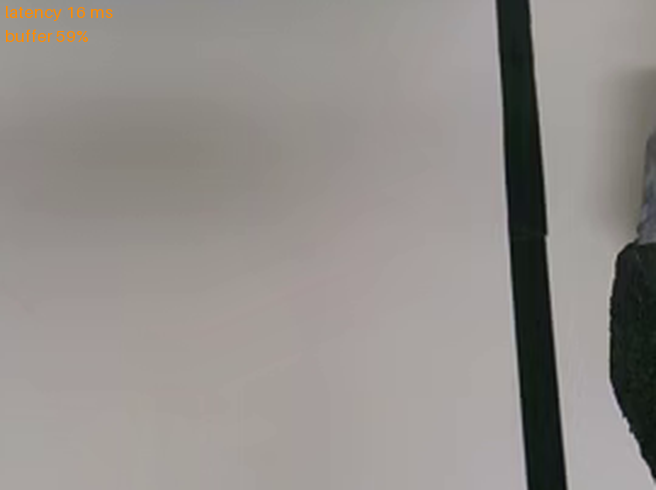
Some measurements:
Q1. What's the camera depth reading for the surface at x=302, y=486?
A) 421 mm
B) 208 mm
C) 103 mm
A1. A

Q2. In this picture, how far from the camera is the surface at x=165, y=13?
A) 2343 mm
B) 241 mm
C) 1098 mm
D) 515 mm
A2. D

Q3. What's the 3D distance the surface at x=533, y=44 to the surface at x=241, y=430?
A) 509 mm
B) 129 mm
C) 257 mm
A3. C

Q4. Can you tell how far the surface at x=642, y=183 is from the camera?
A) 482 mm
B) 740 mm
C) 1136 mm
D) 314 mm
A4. A

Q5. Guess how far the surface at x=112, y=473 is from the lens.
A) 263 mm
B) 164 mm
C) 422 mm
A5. C

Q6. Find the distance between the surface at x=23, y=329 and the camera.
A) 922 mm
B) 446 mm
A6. B

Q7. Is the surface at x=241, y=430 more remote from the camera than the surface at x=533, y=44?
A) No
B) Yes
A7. A

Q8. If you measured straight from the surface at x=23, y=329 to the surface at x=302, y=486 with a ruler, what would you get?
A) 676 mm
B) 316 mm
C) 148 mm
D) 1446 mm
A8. C

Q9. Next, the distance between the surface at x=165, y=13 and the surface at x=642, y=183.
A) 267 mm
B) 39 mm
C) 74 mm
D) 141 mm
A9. A

